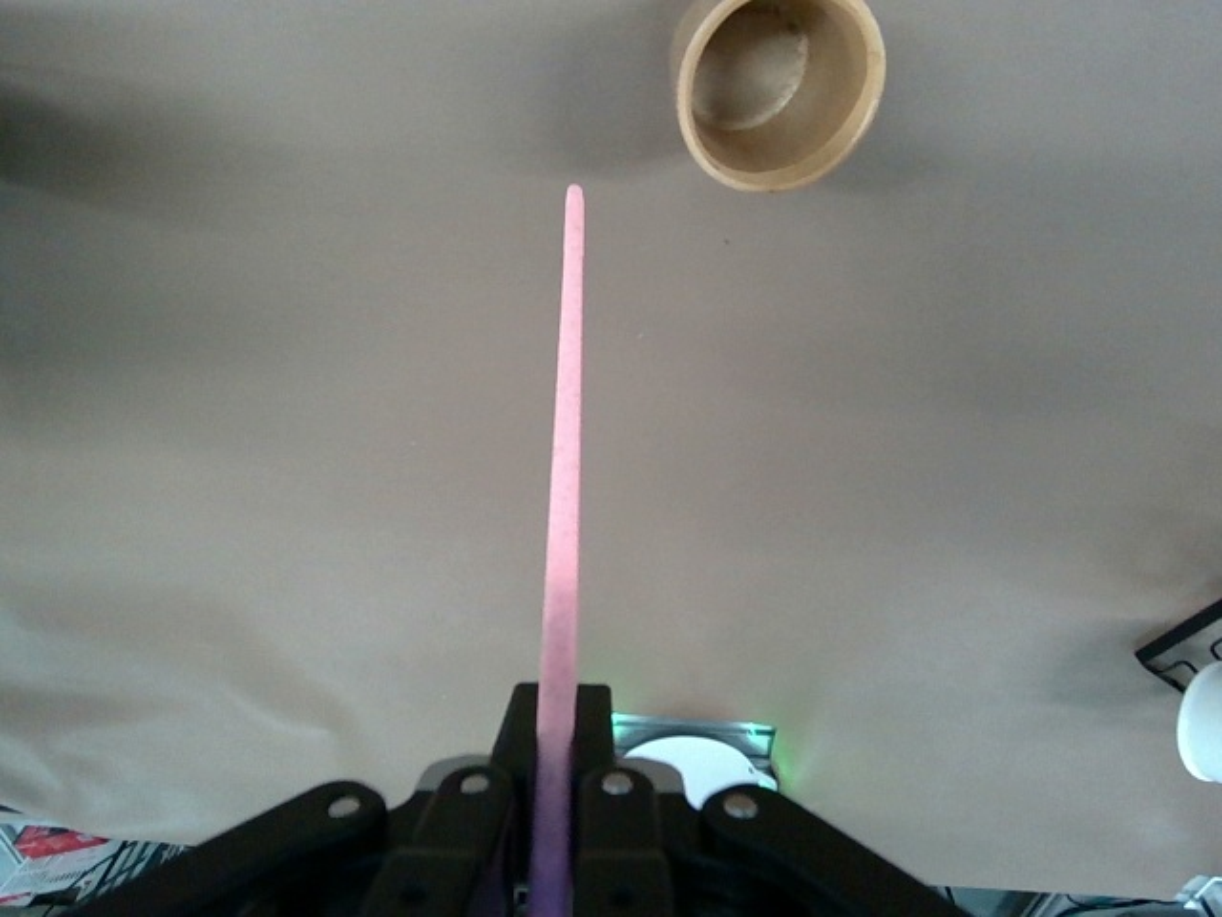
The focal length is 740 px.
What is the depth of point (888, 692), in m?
0.68
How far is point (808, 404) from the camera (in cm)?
51.5
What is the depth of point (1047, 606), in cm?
61.1
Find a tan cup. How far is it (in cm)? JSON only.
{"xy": [778, 77], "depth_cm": 39.8}
